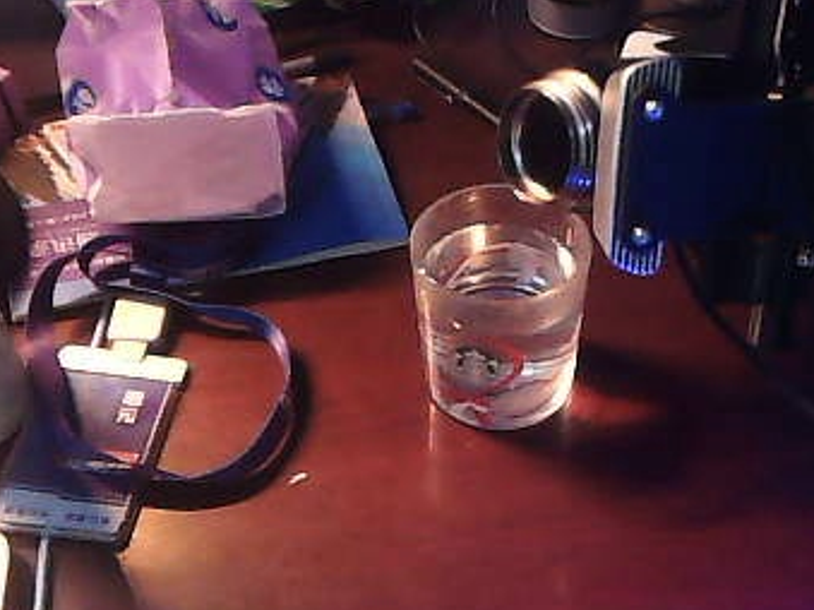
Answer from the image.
From the camera, which is not to the left of the other, the pink tissue pack or the cup?
=> The cup.
If you cut the picture in two and binned the half with the pink tissue pack, which half, left or right, did you bin?
=> Left.
A caption banner slides in from one edge of the photo. From which edge, top or bottom, must it come to cover the pink tissue pack before the cup?
=> Top.
If the image is covered over from the bottom upward, is the pink tissue pack hidden before the cup?
=> No.
